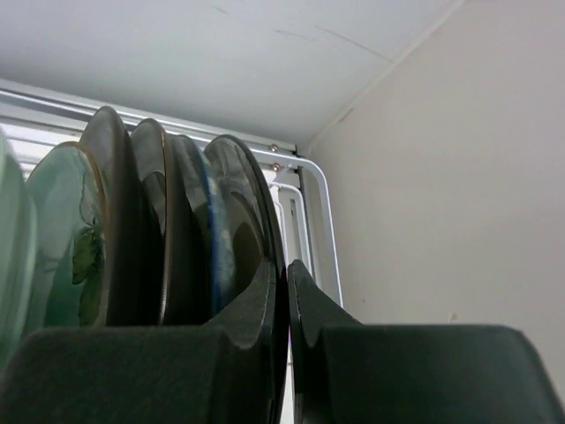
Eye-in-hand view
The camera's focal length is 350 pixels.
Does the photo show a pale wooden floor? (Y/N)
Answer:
N.
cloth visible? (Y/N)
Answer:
N.
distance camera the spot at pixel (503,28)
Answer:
294 millimeters.
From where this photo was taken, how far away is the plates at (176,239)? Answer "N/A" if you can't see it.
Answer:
130 millimeters.
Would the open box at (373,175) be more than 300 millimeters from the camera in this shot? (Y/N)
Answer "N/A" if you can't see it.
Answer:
N/A
